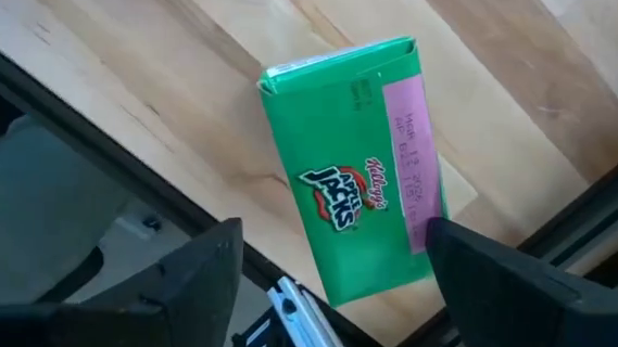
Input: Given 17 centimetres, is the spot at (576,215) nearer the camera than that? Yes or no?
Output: no
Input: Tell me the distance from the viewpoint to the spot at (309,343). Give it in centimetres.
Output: Close to 21.8 centimetres.
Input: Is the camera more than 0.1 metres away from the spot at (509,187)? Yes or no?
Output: yes
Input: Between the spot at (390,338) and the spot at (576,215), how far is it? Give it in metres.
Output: I'd say 0.151 metres.
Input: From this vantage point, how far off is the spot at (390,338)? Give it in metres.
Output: Close to 0.261 metres.
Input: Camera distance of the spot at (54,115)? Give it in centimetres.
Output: About 20.8 centimetres from the camera.
